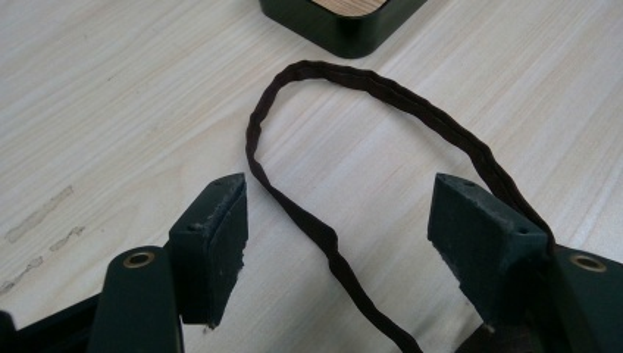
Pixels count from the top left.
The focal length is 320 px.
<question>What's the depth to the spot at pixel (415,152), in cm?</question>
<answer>about 16.7 cm</answer>
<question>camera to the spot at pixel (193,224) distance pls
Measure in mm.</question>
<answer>about 70 mm</answer>
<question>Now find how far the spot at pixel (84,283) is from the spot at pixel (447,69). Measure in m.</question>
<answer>about 0.225 m</answer>
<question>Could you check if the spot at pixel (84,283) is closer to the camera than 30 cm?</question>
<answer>yep</answer>
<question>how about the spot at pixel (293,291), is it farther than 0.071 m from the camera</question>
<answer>yep</answer>
